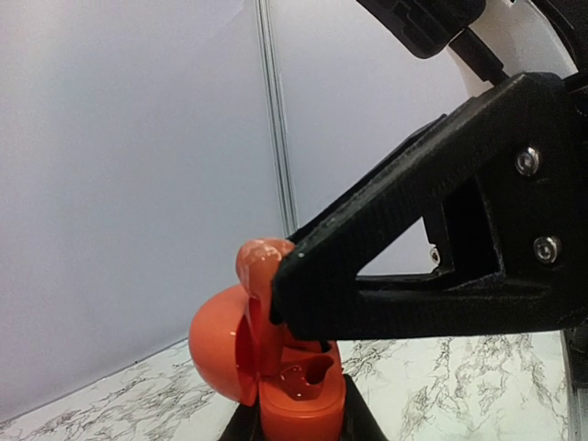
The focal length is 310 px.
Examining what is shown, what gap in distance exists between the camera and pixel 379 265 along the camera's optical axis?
0.792 metres

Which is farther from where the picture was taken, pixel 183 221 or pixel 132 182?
pixel 183 221

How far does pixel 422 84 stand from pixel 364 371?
608 millimetres

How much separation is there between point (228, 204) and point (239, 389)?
737mm

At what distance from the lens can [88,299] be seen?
0.492 m

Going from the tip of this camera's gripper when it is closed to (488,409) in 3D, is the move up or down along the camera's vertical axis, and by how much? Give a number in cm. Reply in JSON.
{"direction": "down", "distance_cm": 18.5}

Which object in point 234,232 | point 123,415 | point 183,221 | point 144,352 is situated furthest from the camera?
point 234,232

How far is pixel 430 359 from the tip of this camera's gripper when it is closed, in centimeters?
44.4

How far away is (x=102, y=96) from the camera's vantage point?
50.1cm

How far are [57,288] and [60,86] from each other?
0.380 m

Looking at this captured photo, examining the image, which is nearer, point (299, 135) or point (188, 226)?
point (188, 226)

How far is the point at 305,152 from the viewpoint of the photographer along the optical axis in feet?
2.866

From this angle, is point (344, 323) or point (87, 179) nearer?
point (344, 323)

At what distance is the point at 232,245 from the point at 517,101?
0.766m

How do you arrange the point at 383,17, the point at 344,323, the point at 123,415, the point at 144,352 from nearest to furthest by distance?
the point at 344,323
the point at 383,17
the point at 123,415
the point at 144,352

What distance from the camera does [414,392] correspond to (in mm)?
379

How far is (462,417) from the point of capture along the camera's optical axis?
30.6 cm

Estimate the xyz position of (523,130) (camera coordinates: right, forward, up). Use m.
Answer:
(0.048, 0.052, 0.021)

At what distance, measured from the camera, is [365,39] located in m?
0.676

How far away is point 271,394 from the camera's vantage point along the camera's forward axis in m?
0.067

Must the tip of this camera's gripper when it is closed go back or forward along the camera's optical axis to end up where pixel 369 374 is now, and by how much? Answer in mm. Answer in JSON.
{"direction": "forward", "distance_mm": 349}

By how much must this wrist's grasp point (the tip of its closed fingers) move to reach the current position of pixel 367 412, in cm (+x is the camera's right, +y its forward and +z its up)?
(1.6, -2.5, 0.6)

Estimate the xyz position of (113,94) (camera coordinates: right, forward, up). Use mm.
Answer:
(-383, 520, 272)

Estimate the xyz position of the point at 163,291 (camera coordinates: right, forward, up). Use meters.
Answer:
(-0.297, 0.626, -0.142)

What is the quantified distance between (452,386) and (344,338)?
1.399 ft

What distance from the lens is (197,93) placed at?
68.0 centimetres

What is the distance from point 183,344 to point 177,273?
0.160m
